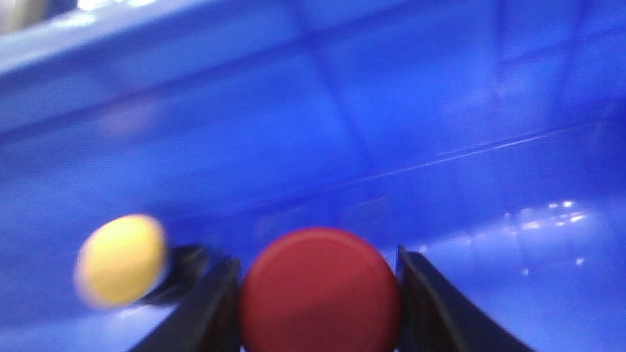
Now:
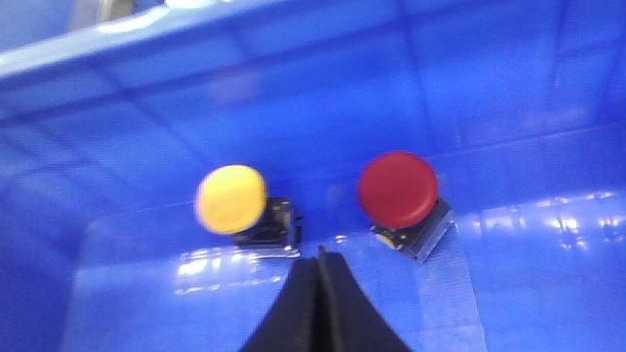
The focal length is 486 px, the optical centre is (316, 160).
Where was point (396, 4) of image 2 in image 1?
[295, 19]
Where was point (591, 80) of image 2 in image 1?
[540, 87]
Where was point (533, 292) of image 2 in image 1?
hidden
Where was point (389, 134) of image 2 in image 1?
[318, 160]
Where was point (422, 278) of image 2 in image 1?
hidden
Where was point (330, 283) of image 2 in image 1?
on the gripper
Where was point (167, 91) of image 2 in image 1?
[25, 139]
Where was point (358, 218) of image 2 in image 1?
hidden
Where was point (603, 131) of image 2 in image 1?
[557, 138]
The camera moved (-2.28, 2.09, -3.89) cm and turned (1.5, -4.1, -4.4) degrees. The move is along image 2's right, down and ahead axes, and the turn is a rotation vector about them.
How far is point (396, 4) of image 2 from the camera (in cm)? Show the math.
Match in image 1: (295, 19)
Lens distortion: small
Without the rotation = (295, 19) rotated by (-1.5, 4.1, 4.4) degrees = (340, 33)
Parallax in x = 340 − 396 = -56 px
Pixels from centre = 340 − 316 = 24 px
Depth = (focal length × move right − pixels from centre × move ahead) / parallax = (486 × (-2.28) − 24 × (-3.89)) / (-56) = (-1108.08 − (-93.36)) / (-56) = -1014.72 / (-56) = 18.1 cm
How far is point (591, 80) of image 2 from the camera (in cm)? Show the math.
Match in image 1: (540, 87)
Lens distortion: small
Without the rotation = (540, 87) rotated by (-1.5, 4.1, 4.4) degrees = (588, 117)
Parallax in y = 117 − 80 = 37 px
Pixels from centre = 117 − 160 = -43 px
Depth = (focal length × move down − pixels from centre × move ahead) / parallax = (486 × 2.09 − (-43) × (-3.89)) / 37 = (1015.74 − 167.27) / 37 = 848.47 / 37 = 22.9 cm
